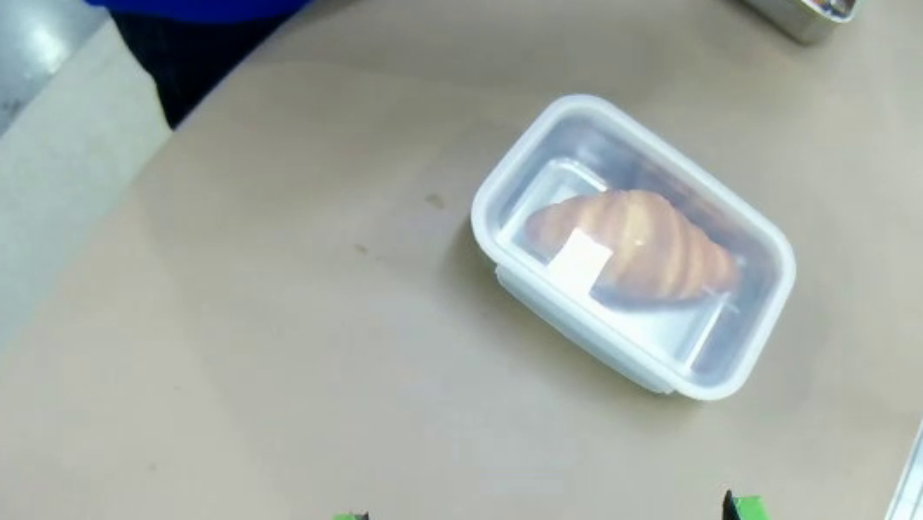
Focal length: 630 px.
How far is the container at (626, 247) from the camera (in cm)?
38.2
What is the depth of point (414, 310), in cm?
38.9
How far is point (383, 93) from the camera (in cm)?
42.0
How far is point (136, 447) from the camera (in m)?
0.332
